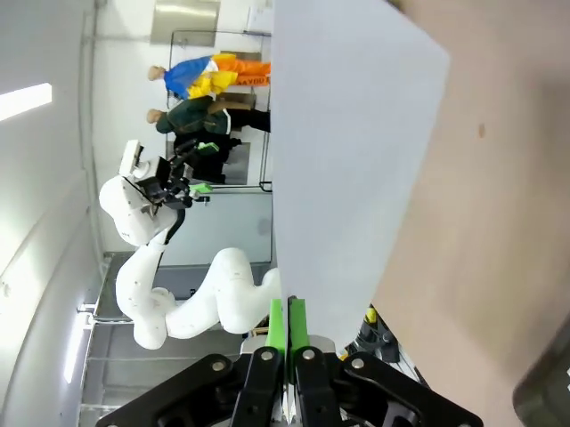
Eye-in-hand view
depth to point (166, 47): 3.385 metres.
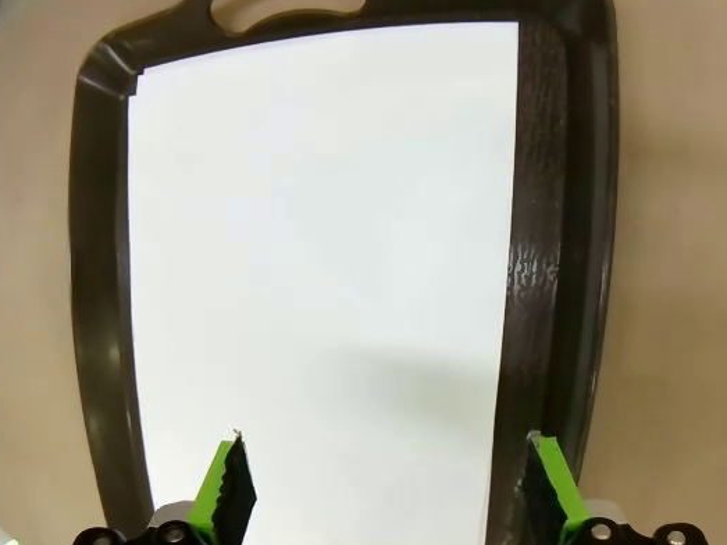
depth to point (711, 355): 0.160 metres.
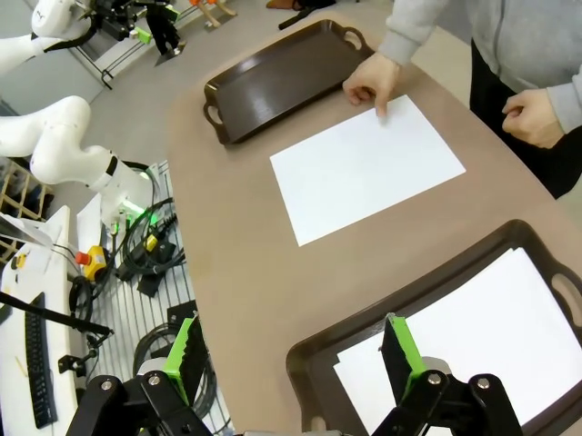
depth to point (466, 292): 0.395 metres.
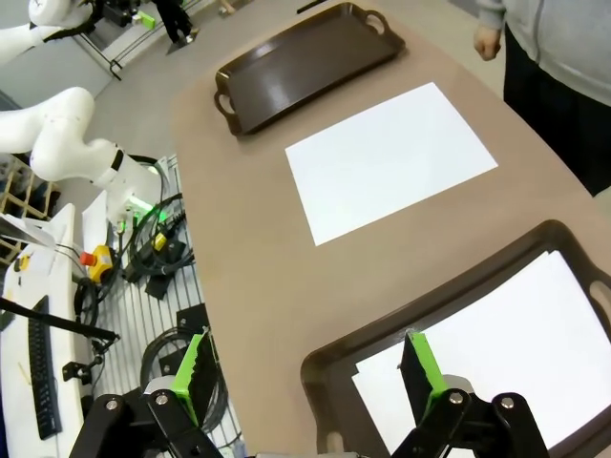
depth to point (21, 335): 0.829 metres.
